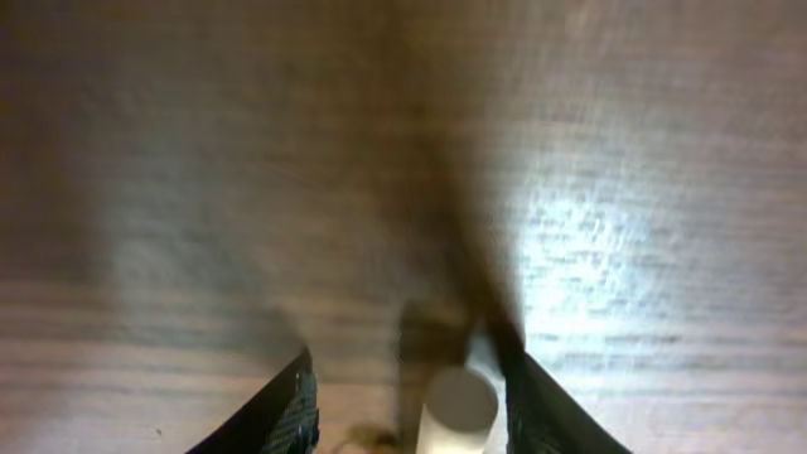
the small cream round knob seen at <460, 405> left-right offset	Right 1.3 centimeters.
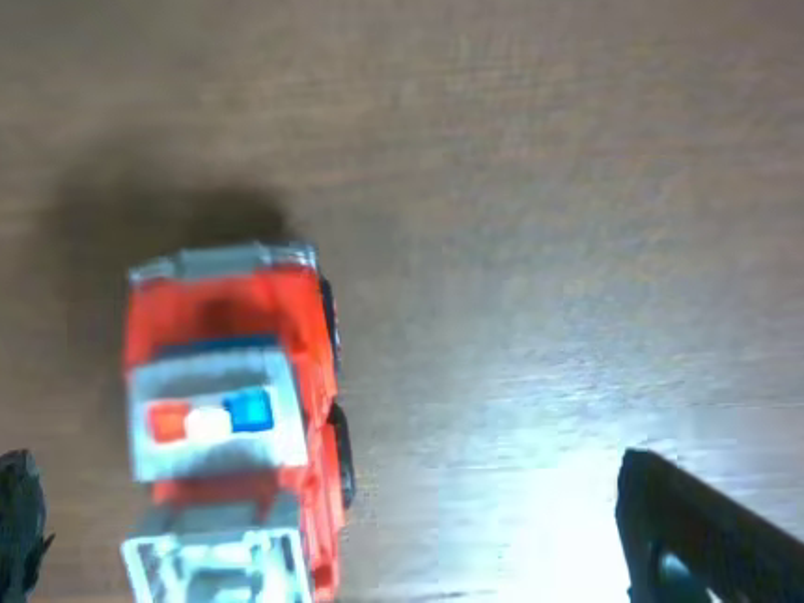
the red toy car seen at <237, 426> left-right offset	Left 1.7 centimeters.
